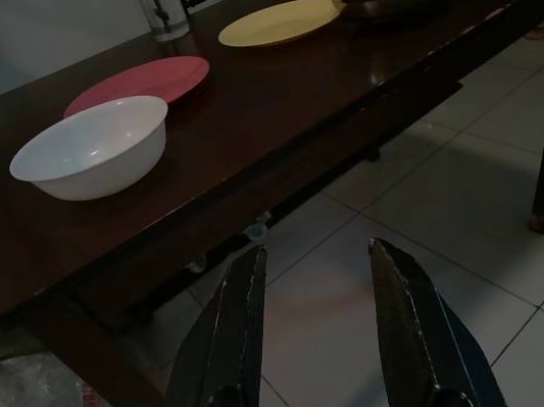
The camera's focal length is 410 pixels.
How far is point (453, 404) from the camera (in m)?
0.066
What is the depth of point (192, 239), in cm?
36.0
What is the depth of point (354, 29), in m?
0.578
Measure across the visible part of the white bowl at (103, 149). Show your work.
Real size: about 12.7 cm
Endpoints: (23, 180), (164, 127)
Size in the image = sqrt((164 - 23)^2 + (180 - 127)^2) = 151 px
